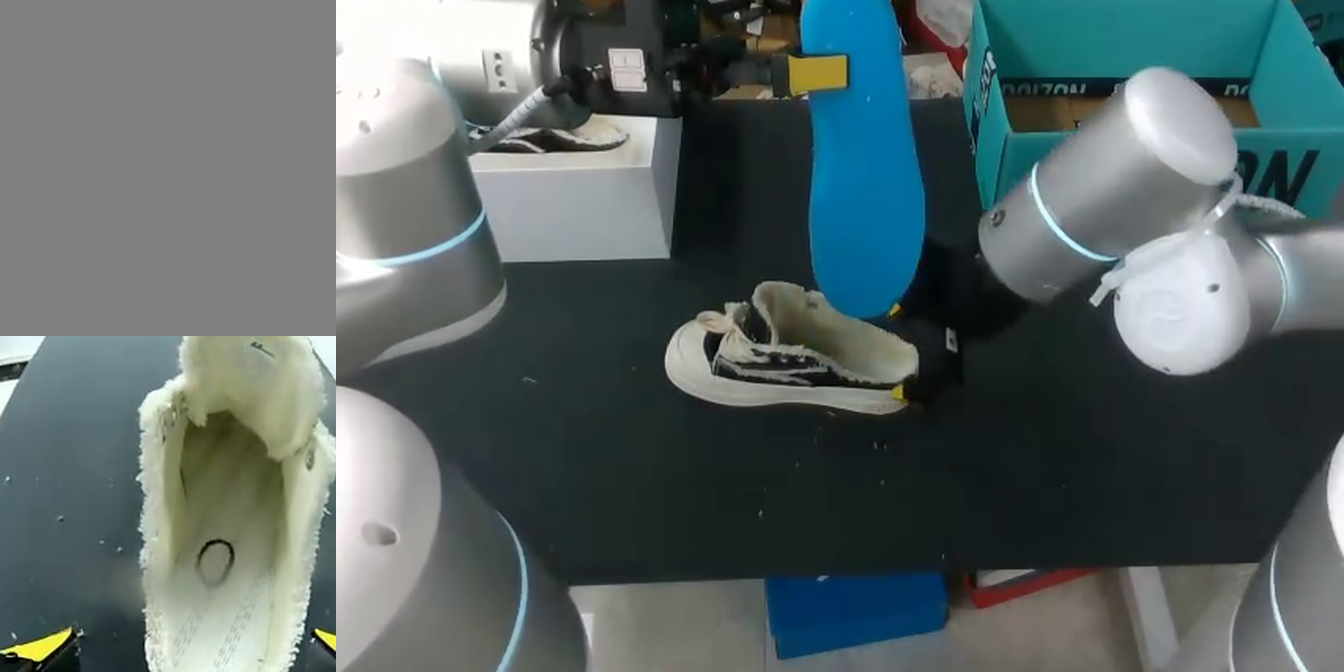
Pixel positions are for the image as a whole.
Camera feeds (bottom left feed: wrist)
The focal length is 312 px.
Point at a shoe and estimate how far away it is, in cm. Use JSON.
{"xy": [232, 518], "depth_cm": 20.6}
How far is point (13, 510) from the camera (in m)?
0.201
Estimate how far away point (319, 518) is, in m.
0.130
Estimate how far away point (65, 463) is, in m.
0.226
